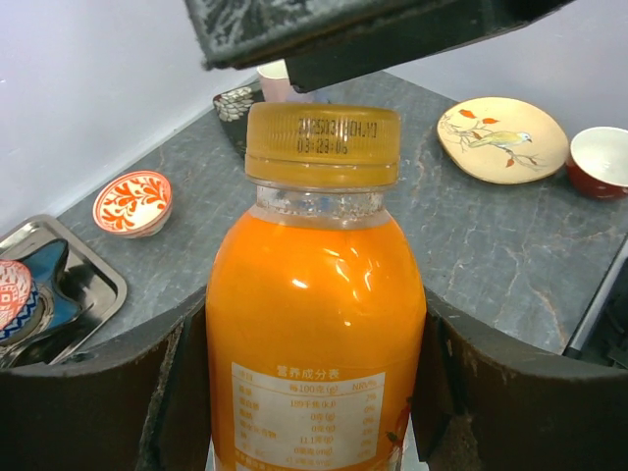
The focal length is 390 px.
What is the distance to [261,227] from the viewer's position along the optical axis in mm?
93

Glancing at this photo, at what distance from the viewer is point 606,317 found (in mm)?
459

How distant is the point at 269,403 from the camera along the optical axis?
3.51 inches

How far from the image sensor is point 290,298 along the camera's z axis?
0.275 feet

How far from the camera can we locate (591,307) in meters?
0.47

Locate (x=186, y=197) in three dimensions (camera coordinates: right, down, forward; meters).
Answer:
(-0.218, -0.064, 0.630)

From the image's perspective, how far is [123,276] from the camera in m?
0.55

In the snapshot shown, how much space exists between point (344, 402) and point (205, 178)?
2.012 feet

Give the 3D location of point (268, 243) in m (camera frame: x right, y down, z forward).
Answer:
(-0.012, 0.002, 0.090)

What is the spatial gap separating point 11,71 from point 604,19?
82.0 centimetres

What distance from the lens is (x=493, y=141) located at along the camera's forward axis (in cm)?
63.8

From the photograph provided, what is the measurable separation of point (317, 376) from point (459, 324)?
0.121 feet

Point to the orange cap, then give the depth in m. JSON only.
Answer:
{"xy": [322, 147], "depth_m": 0.085}

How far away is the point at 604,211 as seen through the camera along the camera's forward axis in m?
0.55

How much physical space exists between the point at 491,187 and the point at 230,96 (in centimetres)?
50.0

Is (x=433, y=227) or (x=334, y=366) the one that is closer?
(x=334, y=366)

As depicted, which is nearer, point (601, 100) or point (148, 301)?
point (148, 301)

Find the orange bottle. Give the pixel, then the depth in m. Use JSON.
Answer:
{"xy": [314, 324], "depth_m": 0.083}

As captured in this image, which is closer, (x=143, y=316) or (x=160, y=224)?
(x=143, y=316)
